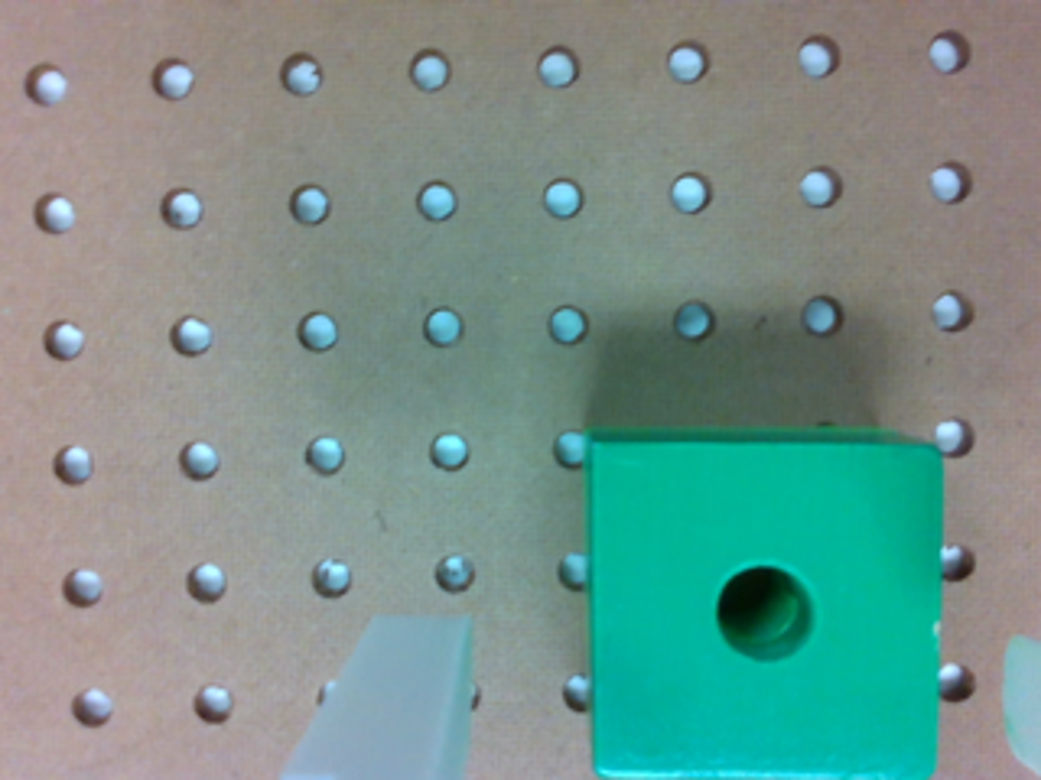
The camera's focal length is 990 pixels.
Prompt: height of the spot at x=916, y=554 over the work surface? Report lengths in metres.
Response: 0.031m.

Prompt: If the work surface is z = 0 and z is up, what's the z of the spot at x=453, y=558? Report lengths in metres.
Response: 0.000m.

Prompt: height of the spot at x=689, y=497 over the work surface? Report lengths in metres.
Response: 0.031m.

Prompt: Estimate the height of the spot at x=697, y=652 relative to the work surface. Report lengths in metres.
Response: 0.031m.

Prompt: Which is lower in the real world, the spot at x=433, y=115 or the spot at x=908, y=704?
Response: The spot at x=433, y=115.

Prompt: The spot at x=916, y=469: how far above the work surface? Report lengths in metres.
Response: 0.031m.

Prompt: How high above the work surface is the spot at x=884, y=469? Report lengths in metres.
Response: 0.031m.

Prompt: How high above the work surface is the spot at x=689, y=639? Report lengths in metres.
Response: 0.031m.

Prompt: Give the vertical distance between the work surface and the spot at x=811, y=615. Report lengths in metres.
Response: 0.029m.

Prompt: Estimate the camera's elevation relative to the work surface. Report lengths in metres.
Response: 0.201m.

